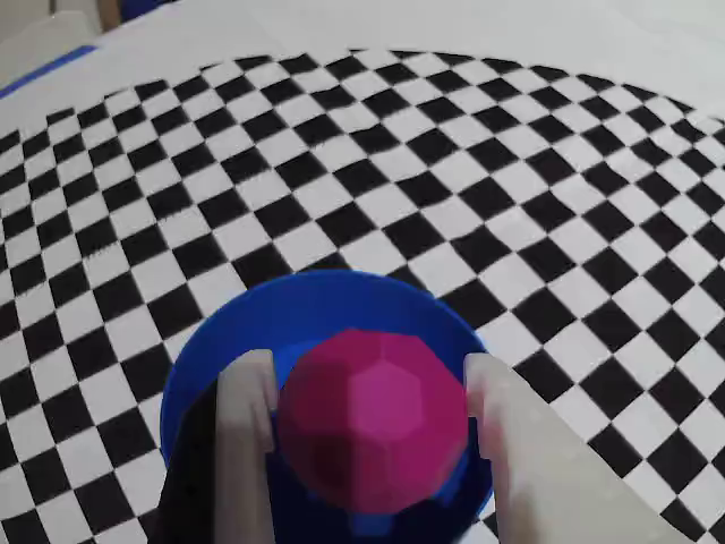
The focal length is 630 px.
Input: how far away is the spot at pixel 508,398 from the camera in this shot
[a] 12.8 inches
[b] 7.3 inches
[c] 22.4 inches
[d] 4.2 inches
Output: d
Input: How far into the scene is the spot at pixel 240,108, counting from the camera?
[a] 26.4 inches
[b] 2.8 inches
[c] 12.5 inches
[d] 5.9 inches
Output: c
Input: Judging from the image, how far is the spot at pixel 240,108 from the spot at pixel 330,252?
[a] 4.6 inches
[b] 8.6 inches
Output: a
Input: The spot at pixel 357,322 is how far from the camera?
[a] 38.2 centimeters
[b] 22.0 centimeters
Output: b
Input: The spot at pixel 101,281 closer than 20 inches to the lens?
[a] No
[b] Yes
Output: b
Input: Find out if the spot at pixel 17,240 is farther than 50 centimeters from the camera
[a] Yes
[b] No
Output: b
